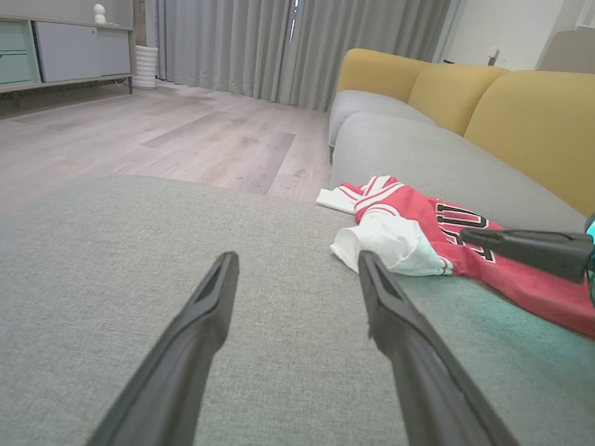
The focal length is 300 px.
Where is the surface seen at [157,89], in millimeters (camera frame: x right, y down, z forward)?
(-1349, -1286, 2939)

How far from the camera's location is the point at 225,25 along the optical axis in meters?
3.205

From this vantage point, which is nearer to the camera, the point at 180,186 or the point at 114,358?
the point at 114,358

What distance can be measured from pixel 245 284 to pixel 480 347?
18.4 cm

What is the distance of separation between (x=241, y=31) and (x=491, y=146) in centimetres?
294.2

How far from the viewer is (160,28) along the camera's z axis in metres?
3.239

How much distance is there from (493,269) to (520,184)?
2.098 ft

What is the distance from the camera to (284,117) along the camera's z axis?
2801 mm

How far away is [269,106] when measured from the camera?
3.181m

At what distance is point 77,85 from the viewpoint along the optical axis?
2418 mm

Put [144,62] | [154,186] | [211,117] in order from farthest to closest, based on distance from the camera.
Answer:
[144,62] > [211,117] > [154,186]

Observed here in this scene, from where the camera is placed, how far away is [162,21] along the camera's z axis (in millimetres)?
3206

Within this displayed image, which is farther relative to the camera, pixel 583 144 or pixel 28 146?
pixel 28 146

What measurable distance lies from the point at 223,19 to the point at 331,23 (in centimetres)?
111.5

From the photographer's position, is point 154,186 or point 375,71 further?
point 375,71

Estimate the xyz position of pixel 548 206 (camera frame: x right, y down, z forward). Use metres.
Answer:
(0.557, -0.037, 0.659)

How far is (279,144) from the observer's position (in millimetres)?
2012

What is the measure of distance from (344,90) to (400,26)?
112.9 centimetres

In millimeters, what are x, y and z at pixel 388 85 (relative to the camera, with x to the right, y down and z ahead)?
(753, -1138, 2550)

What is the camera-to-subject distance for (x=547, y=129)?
962 mm

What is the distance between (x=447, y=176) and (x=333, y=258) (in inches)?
20.58

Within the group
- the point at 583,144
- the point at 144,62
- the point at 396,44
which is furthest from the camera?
the point at 396,44

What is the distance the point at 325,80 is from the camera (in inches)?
132.30
